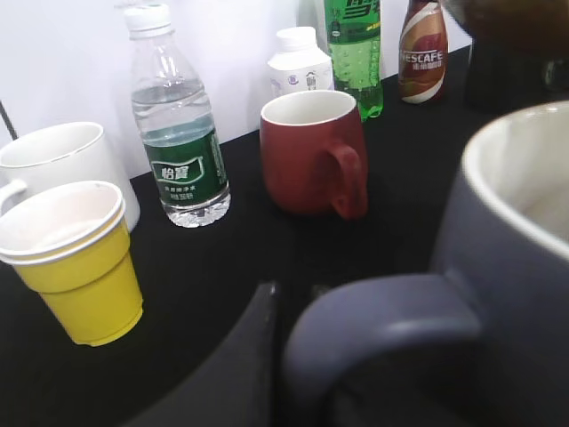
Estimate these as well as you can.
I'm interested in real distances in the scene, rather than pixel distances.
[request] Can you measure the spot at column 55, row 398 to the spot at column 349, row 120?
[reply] 10.1 inches
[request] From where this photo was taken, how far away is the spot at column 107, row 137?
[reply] 13.9 inches
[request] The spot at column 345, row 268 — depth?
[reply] 11.6 inches
